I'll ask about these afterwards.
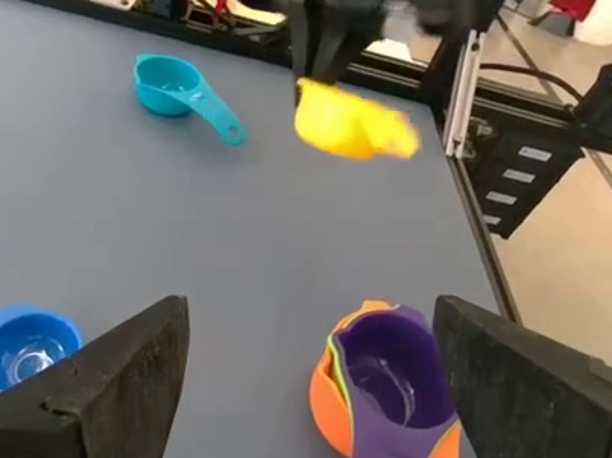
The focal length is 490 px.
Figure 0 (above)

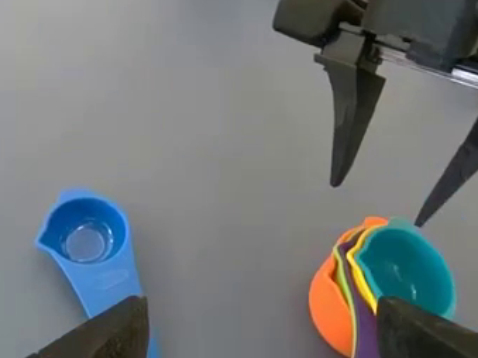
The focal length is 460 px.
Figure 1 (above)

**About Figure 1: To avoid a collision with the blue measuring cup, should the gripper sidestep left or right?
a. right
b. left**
a

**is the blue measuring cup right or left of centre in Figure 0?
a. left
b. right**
a

